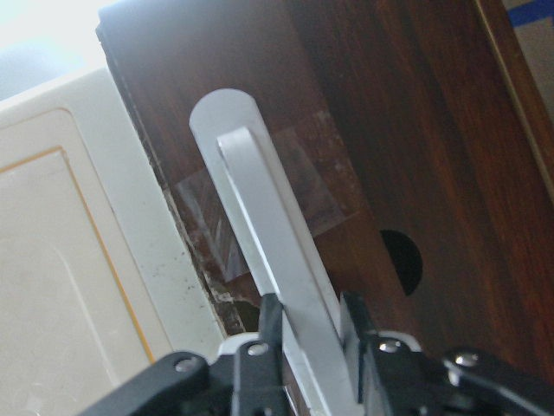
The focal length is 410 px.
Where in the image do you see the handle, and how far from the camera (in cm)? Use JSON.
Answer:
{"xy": [277, 251], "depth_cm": 14.8}

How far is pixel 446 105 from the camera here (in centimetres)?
21.5

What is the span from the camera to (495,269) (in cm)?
21.8

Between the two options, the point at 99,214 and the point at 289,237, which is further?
the point at 99,214

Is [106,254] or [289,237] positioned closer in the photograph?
[289,237]

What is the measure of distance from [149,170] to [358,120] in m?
0.11

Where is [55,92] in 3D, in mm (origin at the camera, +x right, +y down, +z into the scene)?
(-120, -60, 213)

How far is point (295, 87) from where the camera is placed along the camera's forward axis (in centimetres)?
18.7

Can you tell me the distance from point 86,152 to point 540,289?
0.25m

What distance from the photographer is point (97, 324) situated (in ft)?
0.70

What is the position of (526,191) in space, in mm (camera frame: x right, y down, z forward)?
(131, -8, 218)

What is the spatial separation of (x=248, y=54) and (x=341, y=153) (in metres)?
0.06

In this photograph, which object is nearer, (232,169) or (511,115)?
(232,169)

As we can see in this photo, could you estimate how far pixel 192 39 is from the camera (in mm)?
187

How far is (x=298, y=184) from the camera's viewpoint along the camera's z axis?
186 millimetres

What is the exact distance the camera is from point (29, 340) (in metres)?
0.21

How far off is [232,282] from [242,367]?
0.10m

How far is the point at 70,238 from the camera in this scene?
0.21 metres
